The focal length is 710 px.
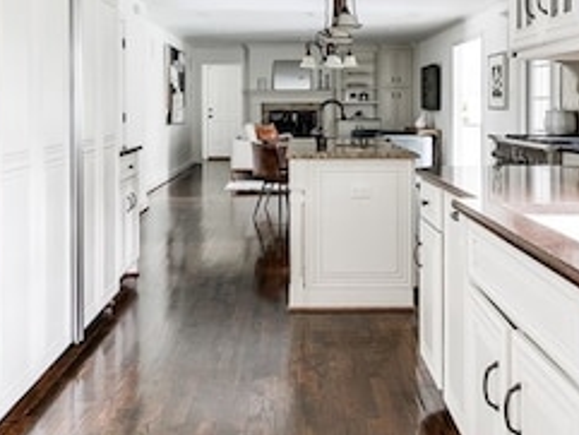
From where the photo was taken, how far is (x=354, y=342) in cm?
366

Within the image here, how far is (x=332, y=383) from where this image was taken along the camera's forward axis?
3162 millimetres

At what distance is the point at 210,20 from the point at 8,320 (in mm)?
7772

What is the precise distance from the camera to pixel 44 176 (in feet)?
9.97

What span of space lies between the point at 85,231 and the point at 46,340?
0.61 meters

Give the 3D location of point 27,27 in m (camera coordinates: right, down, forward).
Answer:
(-1.05, -0.76, 2.78)

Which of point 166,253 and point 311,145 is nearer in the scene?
point 311,145

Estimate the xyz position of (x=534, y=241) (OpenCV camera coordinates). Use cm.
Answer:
(47, 4, 140)

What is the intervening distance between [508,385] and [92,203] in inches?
104

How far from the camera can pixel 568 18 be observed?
2195 mm

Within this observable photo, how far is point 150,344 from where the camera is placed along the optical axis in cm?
365

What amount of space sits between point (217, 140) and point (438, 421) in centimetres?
1128

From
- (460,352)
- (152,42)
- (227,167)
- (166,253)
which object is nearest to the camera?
(460,352)

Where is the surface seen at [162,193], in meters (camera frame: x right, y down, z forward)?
(-1.64, -0.35, 9.26)

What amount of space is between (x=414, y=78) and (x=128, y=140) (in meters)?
7.20

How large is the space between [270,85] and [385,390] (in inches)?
425

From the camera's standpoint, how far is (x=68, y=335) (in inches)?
136

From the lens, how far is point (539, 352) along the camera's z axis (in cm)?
141

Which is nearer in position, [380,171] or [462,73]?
[380,171]

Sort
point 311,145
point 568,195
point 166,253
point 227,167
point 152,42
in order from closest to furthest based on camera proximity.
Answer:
1. point 568,195
2. point 311,145
3. point 166,253
4. point 152,42
5. point 227,167

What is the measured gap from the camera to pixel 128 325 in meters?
3.96

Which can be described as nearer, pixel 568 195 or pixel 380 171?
pixel 568 195

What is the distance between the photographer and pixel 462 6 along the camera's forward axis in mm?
8485
